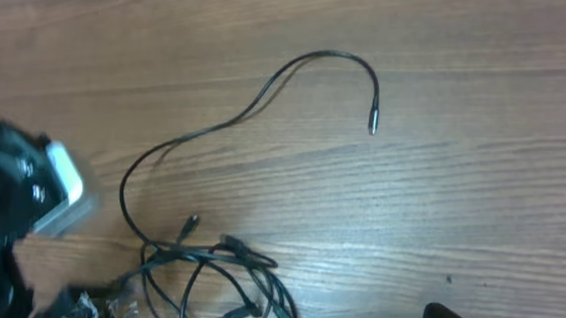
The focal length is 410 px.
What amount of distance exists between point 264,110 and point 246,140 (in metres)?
0.046

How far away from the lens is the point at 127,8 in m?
0.615

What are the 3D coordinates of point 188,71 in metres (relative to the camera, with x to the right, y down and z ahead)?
(-0.131, -0.121, 0.565)

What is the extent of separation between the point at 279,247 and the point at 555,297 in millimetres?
293

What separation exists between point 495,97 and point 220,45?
0.359m

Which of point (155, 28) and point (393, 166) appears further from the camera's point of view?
point (155, 28)

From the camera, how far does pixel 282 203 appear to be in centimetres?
49.0

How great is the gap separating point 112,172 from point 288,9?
12.91 inches

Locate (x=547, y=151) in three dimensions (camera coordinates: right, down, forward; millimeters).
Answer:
(295, -8, 454)

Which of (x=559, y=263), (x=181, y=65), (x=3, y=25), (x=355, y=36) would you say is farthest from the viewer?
(x=3, y=25)

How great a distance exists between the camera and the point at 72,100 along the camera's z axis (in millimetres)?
588

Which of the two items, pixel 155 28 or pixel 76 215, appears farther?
pixel 155 28

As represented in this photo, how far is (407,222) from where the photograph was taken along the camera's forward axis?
459 mm

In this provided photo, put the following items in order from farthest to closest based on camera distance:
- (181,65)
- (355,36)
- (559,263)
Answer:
(181,65) > (355,36) > (559,263)

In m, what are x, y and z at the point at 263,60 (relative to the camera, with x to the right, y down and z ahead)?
(-0.026, -0.132, 0.549)

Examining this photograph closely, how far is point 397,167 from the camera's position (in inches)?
18.82

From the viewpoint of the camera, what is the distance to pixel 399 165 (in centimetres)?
47.8

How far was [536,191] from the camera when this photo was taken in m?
0.444

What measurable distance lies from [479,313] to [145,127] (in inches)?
18.29

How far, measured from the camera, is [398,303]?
43.8 centimetres

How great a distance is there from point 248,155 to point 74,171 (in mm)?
293

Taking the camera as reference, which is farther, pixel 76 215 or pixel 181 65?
pixel 181 65

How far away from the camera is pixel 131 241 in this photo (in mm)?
511
